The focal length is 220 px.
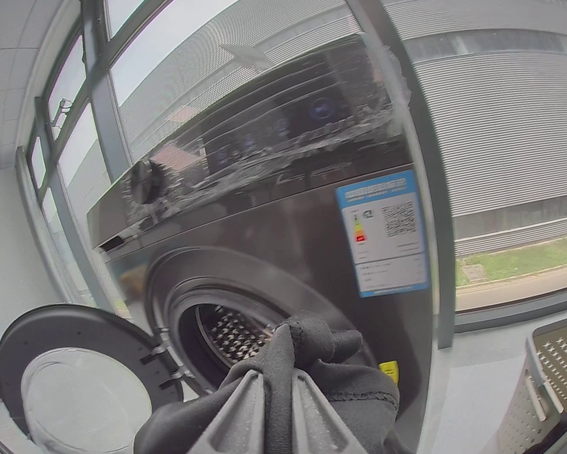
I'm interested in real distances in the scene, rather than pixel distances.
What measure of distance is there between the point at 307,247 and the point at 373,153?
105mm

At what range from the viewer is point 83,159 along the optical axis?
1.477 meters

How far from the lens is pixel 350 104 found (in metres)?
0.161

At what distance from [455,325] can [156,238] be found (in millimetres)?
1046

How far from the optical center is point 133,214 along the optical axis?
291 mm

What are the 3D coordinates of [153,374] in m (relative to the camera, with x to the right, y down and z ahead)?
(-0.275, 0.307, 0.352)

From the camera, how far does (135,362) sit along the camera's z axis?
338 mm

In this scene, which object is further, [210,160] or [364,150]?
[210,160]

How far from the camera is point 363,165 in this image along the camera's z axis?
0.176 m

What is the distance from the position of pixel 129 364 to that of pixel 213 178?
1.378 ft

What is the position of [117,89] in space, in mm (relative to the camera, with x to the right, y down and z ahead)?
(-1100, -974, 1132)

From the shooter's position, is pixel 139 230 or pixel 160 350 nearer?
pixel 139 230

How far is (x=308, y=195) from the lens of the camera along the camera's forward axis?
198 millimetres

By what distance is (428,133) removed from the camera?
55.0cm

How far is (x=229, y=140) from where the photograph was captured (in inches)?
8.22

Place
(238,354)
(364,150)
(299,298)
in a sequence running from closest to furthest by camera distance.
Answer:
(364,150), (299,298), (238,354)

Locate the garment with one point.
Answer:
(326,361)

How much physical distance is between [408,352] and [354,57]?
295 millimetres
